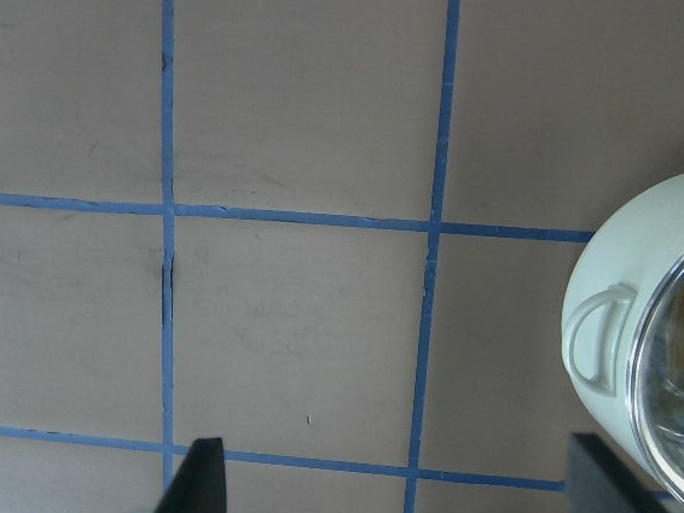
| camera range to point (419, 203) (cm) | 49 |
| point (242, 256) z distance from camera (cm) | 51 |
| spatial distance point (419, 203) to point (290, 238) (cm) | 12 |
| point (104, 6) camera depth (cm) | 48 |
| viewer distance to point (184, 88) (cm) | 49 |
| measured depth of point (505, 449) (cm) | 52 |
